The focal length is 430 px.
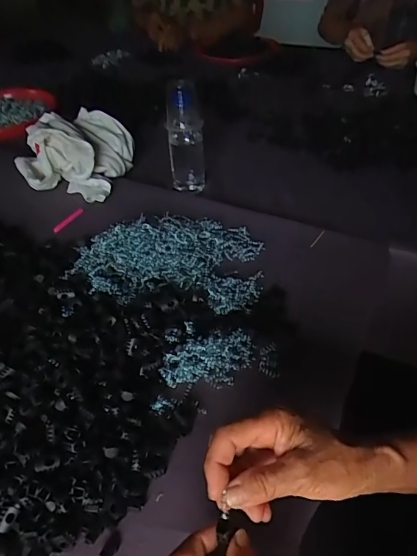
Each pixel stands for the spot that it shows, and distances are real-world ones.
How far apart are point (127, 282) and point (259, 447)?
326 millimetres

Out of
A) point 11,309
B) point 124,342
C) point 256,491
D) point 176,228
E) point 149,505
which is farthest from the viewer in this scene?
point 176,228

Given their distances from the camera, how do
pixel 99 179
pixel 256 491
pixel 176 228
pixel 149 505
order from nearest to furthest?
pixel 256 491 < pixel 149 505 < pixel 176 228 < pixel 99 179

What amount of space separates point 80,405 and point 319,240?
409mm

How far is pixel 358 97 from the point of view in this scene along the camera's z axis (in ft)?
3.544

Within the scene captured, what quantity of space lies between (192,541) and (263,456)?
0.242 ft

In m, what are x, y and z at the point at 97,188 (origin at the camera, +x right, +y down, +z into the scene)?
(-0.191, -0.154, 0.739)

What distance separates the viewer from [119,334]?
1.590 ft

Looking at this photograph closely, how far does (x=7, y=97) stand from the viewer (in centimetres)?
108.9

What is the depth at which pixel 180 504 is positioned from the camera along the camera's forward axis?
0.384 metres

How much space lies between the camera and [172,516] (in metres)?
0.377

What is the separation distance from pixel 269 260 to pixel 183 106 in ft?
0.913

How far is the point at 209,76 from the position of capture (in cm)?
108.3

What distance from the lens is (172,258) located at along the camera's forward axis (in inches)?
23.66

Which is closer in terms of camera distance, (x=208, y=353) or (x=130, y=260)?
(x=208, y=353)

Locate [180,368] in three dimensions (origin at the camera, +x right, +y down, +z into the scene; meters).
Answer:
(-0.031, 0.100, 0.472)

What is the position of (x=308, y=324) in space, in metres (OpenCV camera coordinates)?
(0.125, 0.059, 0.539)

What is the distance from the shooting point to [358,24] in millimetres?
1147

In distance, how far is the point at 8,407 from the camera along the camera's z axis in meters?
0.426

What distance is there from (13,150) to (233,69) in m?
0.656

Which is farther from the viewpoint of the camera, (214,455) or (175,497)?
(175,497)

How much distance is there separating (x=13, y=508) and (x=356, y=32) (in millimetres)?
1307
